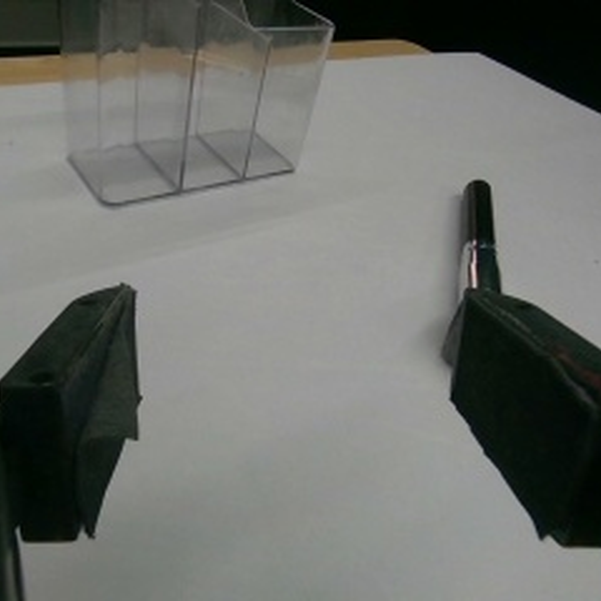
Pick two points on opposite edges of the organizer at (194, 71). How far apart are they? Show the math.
Physical span ≈ 13.2 cm
Edge pixels: (66, 101), (314, 101)
Apparent span = 314 − 66 = 248 px
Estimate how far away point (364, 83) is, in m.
0.480
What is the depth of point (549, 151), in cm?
44.0
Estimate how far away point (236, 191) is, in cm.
30.9
